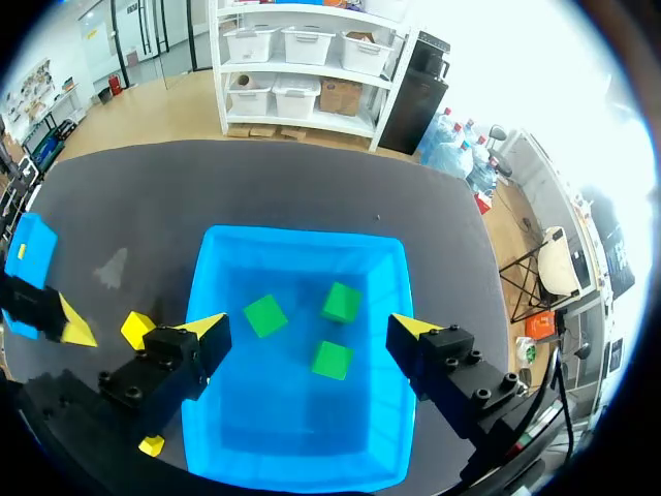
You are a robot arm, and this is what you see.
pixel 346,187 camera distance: 30cm
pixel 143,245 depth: 22cm
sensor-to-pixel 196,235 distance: 24cm
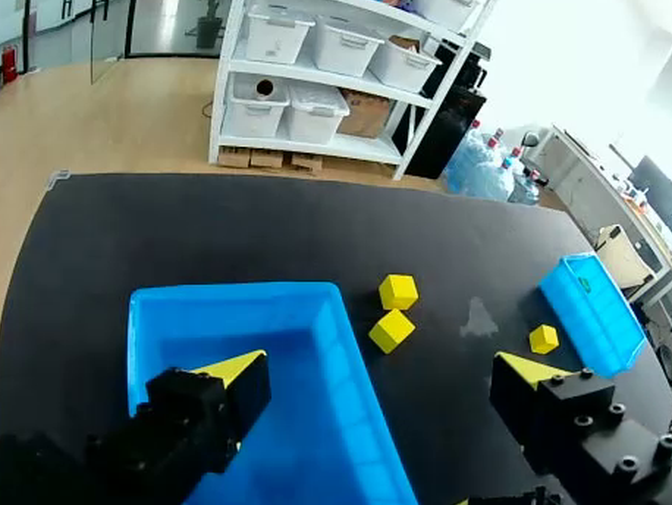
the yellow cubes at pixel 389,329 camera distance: 29cm
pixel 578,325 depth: 37cm
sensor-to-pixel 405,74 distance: 133cm
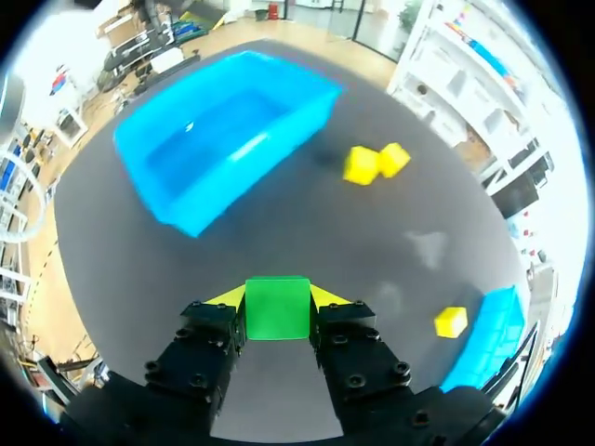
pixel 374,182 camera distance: 22cm
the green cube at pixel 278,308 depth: 9cm
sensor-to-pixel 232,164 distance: 14cm
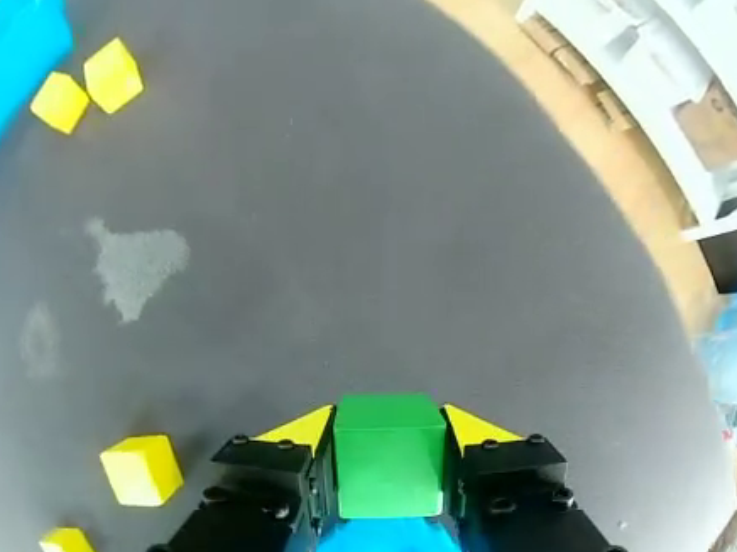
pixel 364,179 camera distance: 18cm
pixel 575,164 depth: 19cm
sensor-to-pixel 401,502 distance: 9cm
